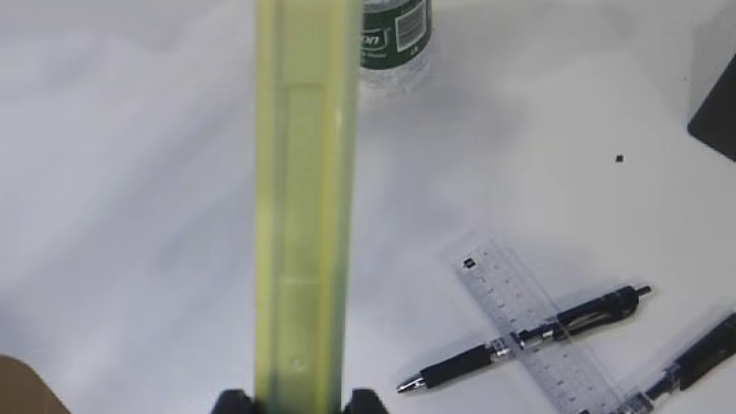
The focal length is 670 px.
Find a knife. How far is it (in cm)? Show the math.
Position in the image: (306, 213)
Edges: (257, 236), (349, 236)
Apparent size = 349 - 257 = 92 px
Real size ~ 1.4 cm
Depth = focal length * real size / apparent size = 670 * 1.4 / 92 = 10.2 cm
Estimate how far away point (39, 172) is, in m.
0.484
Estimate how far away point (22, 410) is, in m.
1.297
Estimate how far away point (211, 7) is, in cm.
49.8
